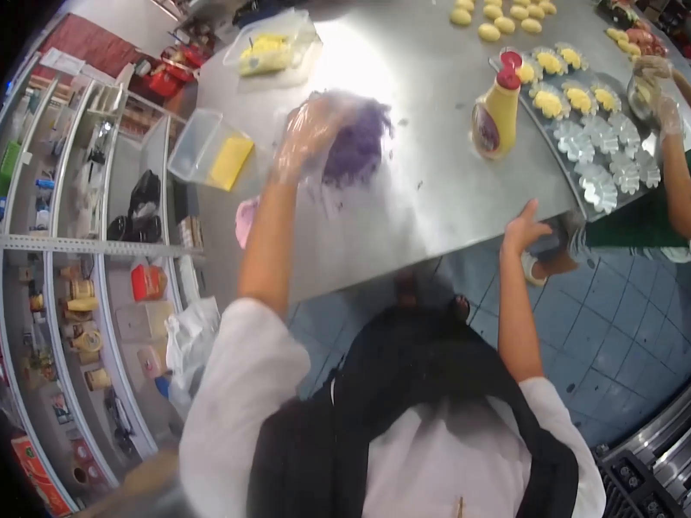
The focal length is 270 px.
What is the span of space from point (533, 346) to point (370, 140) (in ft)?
1.57

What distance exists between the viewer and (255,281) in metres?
0.33

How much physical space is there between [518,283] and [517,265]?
0.117 feet

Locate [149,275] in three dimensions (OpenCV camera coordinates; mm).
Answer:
(-1172, 85, 1258)

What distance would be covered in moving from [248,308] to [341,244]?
27.3 centimetres

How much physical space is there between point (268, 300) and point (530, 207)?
0.48 m

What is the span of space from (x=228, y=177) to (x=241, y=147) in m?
0.09

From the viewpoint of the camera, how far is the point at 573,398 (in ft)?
3.31

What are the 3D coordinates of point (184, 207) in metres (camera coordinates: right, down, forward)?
(-1.450, -0.460, 2.026)

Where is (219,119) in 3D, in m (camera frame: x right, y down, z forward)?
(-0.280, -0.298, 0.471)

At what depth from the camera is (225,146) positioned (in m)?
0.62

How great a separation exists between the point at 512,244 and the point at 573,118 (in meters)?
0.35

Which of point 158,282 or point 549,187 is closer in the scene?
point 549,187

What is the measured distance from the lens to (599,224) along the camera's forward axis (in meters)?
1.01

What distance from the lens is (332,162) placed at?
516 millimetres

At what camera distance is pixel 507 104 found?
0.944ft

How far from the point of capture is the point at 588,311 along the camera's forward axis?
1037 mm

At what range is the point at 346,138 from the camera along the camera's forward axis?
0.48m

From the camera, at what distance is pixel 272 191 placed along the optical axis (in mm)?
320
